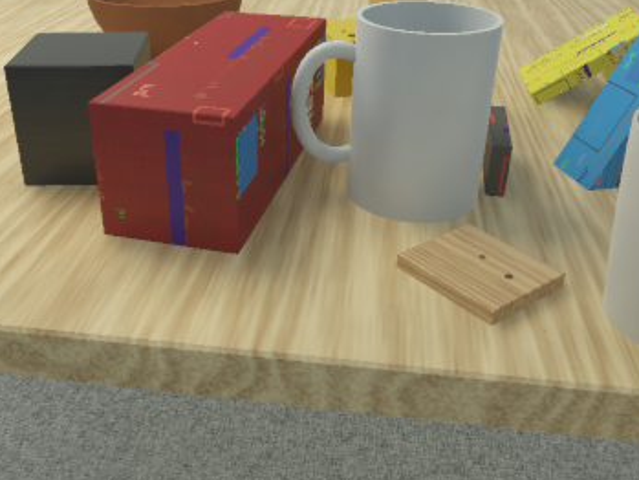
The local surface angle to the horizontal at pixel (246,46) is 0 degrees.
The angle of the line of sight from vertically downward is 60 degrees.
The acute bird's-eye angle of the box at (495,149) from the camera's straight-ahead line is 8 degrees.
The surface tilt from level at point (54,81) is 90 degrees.
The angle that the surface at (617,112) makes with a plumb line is 26 degrees.
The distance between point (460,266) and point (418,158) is 71mm.
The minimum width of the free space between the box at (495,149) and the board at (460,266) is 56mm.
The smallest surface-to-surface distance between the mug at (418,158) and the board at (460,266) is 20mm.
